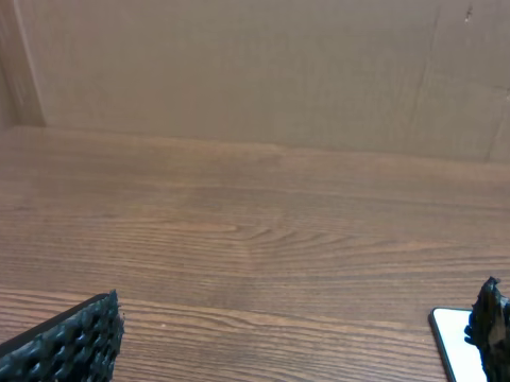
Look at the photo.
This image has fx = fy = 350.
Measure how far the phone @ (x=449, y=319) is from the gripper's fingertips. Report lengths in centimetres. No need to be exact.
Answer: 26 centimetres
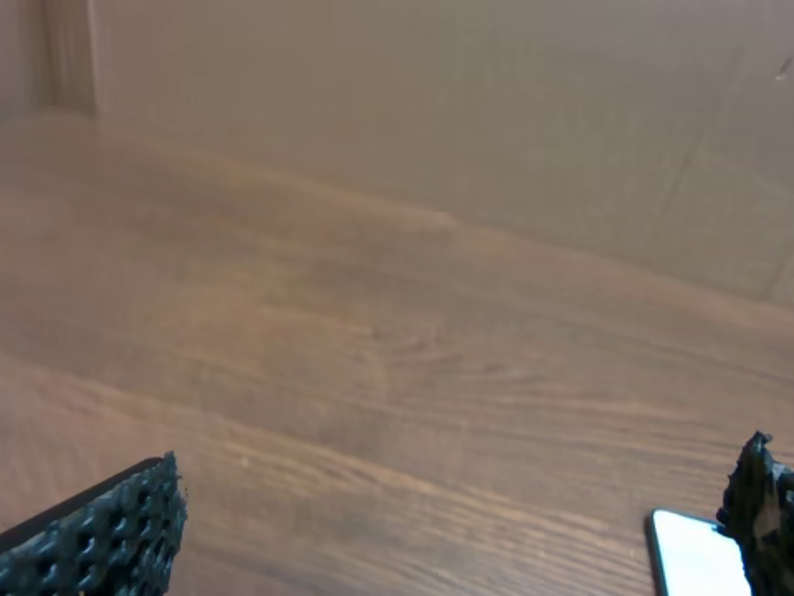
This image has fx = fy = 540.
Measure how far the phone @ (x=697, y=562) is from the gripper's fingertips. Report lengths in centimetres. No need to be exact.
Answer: 26 centimetres
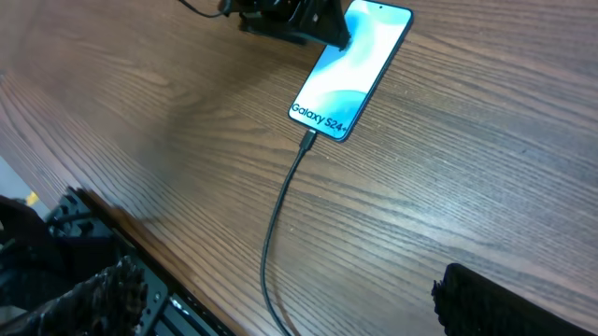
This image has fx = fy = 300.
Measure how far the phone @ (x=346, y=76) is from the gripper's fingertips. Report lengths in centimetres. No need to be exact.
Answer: 27 centimetres
